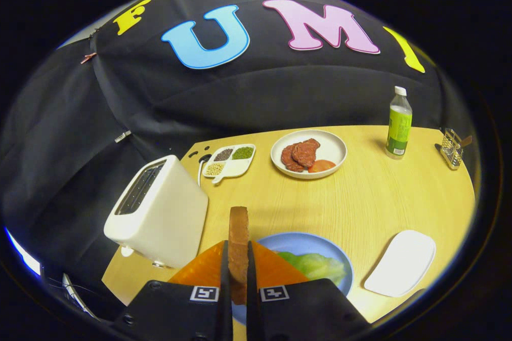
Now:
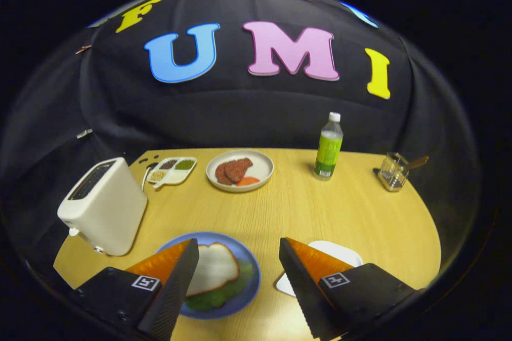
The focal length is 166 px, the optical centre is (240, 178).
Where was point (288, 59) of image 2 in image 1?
[326, 34]
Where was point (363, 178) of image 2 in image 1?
[430, 155]
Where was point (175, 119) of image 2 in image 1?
[221, 105]
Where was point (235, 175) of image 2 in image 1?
[306, 159]
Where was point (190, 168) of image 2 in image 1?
[250, 156]
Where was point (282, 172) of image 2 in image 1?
[353, 152]
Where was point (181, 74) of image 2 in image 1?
[216, 57]
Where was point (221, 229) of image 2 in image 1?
[302, 224]
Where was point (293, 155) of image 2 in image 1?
[358, 131]
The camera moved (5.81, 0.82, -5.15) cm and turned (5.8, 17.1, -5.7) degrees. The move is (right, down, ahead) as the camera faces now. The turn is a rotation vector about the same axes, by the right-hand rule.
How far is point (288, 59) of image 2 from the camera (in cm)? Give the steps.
Match in image 1: (326, 34)
Lens distortion: too large to triangulate
Depth ≈ 43.3 cm
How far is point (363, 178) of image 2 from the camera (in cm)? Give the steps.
Match in image 1: (430, 155)
Lens distortion: too large to triangulate
Depth ≈ 42.4 cm
